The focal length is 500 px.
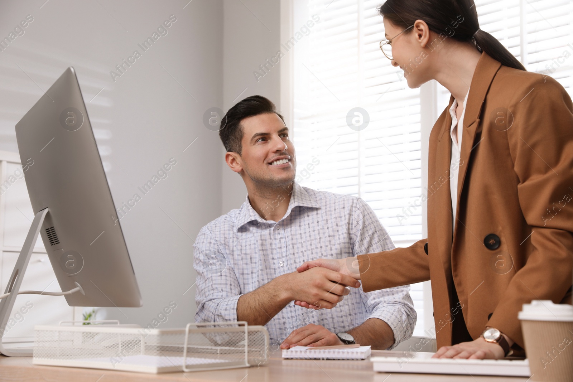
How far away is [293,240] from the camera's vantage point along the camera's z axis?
6.56ft

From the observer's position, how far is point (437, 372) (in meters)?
0.69

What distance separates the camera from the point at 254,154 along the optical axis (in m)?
2.21

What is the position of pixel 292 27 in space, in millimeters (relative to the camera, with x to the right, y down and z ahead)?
(46, -1207, 3668)

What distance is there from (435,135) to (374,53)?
2149mm

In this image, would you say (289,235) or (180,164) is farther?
(180,164)

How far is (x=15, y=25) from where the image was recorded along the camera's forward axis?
265cm

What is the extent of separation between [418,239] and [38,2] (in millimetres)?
2592

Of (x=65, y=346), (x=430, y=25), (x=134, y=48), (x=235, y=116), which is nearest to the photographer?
(x=65, y=346)

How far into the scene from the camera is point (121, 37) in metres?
3.21

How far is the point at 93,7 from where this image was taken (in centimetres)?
307

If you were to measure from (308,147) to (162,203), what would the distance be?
109 centimetres

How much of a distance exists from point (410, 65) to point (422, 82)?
6 cm

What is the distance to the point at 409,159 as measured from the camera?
3098mm

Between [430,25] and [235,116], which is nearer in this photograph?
[430,25]

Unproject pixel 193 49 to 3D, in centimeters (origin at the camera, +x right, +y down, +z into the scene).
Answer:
(-70, -106, 373)

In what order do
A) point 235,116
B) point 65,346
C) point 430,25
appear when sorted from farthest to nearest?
point 235,116 → point 430,25 → point 65,346

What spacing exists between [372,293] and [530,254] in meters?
0.86

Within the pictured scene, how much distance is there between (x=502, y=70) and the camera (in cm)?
115

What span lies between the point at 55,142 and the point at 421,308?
2476 mm

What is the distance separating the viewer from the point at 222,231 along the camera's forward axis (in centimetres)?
206

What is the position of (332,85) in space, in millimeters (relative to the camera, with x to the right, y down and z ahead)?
(324, -742, 3506)

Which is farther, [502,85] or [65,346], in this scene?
[502,85]
